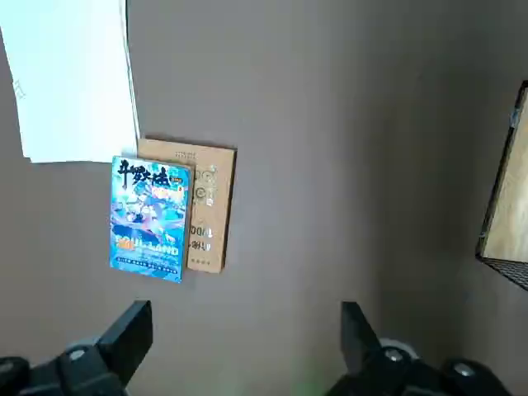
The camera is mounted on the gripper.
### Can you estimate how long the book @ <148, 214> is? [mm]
approx. 211 mm

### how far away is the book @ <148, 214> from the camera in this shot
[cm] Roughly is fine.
approx. 56 cm

